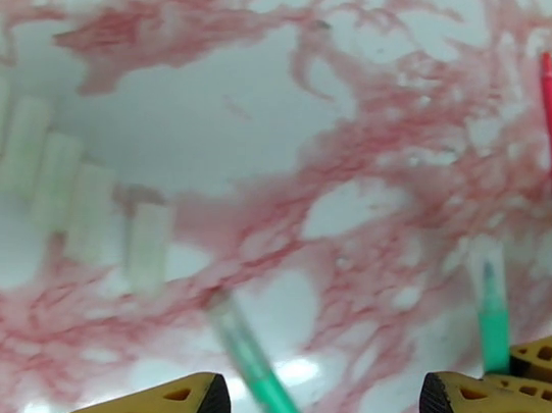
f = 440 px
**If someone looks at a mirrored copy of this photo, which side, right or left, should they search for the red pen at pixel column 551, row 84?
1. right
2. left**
2. left

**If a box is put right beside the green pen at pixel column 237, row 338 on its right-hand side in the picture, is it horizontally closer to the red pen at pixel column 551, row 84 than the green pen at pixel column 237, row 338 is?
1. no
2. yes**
2. yes

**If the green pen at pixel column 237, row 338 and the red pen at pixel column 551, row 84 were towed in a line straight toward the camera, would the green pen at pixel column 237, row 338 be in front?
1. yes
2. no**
1. yes

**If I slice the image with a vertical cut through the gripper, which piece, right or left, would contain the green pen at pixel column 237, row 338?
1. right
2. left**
2. left

